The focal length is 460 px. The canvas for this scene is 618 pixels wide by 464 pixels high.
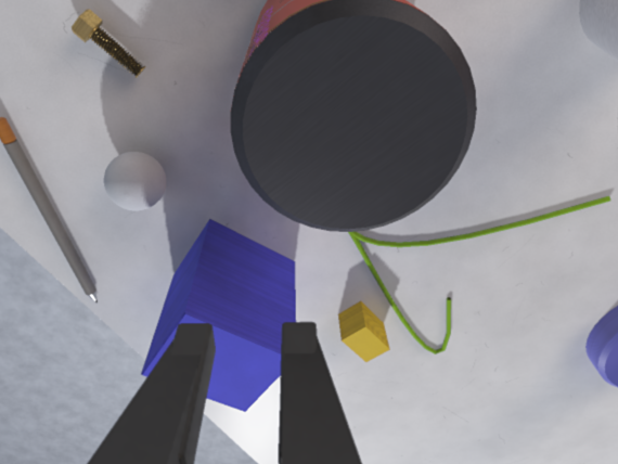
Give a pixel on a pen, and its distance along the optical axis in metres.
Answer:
(43, 204), 0.262 metres

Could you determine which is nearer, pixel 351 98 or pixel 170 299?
pixel 351 98

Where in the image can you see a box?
(236, 310)

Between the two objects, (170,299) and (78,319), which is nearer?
(170,299)

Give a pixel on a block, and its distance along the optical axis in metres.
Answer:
[363, 332], 0.304 metres

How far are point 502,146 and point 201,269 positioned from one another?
0.18m

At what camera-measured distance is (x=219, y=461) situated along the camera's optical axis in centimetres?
200.5

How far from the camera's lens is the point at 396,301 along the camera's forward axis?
0.32 metres

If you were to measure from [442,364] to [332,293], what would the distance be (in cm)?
11.8

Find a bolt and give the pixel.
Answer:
[103, 40]

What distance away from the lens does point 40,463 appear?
196.8cm

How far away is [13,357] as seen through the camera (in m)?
1.59

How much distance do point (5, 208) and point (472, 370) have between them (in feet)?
1.14

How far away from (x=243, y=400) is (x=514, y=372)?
23.5 centimetres

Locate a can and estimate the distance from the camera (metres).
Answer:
(349, 103), 0.129 metres

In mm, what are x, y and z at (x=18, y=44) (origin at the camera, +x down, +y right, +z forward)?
(-91, -141, 219)

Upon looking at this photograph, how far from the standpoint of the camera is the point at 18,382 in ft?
5.47

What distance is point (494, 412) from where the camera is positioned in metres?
0.40

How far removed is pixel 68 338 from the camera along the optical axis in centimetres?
155.3

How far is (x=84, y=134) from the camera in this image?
0.807 feet

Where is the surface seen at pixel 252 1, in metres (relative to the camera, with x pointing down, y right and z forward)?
(-0.108, -0.027, 0.212)

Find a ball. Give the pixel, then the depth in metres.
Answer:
[134,181], 0.230 metres
